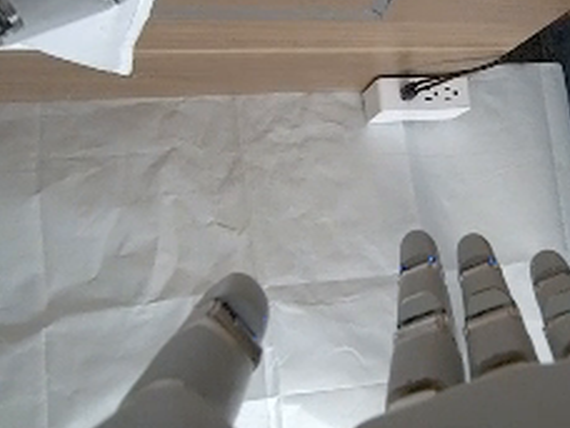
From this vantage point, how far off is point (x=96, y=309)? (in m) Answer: approx. 0.689 metres
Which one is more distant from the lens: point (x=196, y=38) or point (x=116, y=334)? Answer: point (x=116, y=334)
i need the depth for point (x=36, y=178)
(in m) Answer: approx. 0.724 metres
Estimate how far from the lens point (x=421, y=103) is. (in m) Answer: approx. 0.748 metres
